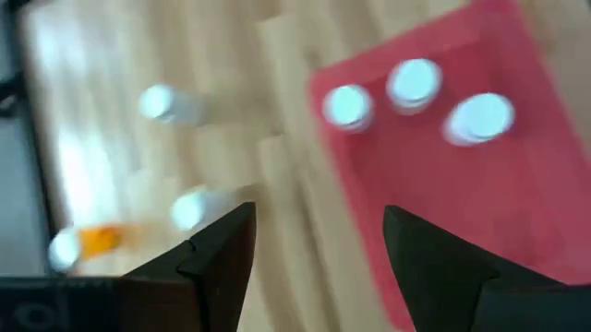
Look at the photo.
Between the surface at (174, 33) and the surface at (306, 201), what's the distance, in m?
0.292 m

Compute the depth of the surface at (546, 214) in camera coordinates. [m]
0.284 m

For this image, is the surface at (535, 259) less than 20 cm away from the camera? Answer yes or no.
no

